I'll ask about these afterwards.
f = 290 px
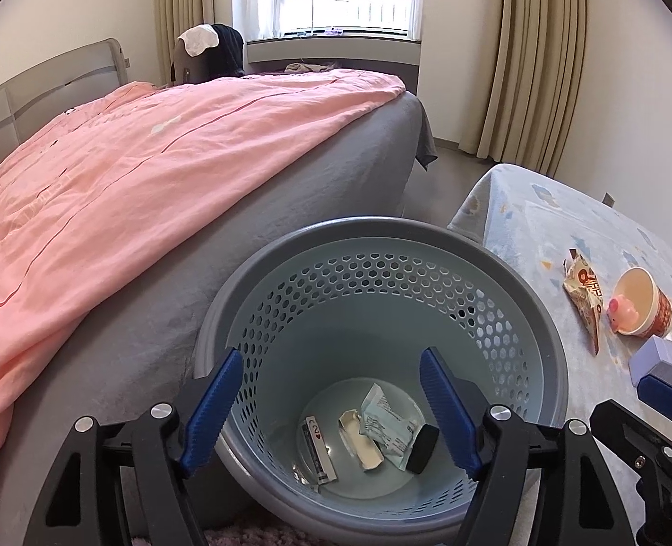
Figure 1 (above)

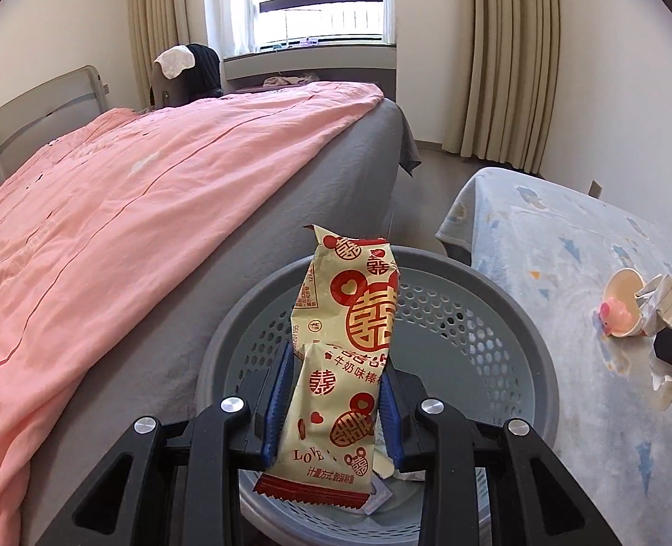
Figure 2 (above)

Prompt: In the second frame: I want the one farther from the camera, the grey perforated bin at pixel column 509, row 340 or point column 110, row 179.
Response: point column 110, row 179

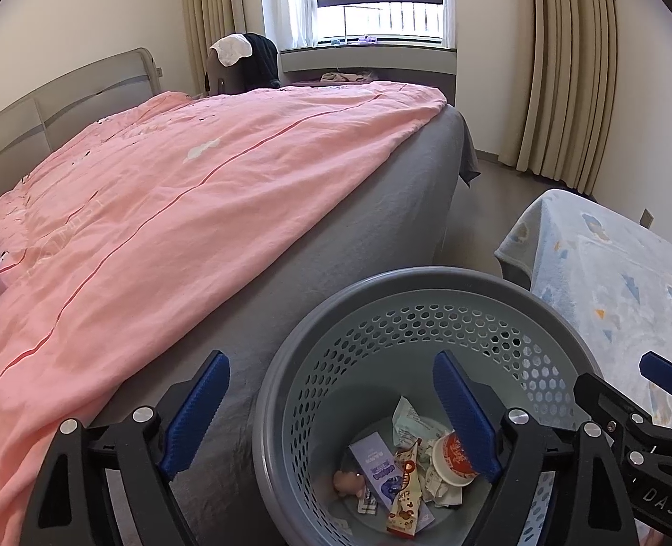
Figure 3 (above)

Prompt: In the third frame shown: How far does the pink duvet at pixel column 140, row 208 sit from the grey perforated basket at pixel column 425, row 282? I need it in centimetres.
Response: approx. 30.3 centimeters

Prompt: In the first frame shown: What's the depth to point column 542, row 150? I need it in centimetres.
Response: approx. 141.9 centimeters

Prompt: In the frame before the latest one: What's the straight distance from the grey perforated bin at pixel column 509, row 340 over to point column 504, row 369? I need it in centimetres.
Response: approx. 2.8 centimeters

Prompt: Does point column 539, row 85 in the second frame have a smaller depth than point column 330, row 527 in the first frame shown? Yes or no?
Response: no

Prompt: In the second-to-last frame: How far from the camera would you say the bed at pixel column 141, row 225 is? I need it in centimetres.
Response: approx. 23.0 centimeters

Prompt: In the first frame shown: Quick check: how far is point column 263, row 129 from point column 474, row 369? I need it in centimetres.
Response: approx. 38.7 centimeters

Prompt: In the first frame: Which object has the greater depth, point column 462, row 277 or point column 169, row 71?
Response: point column 169, row 71

